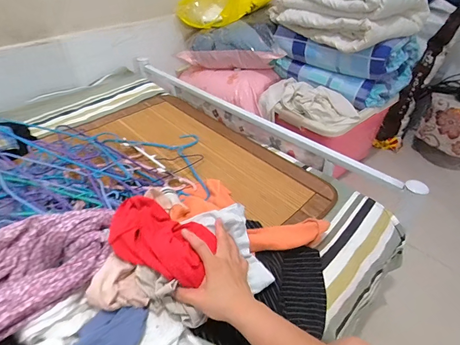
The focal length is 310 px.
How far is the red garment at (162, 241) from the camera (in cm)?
50.4
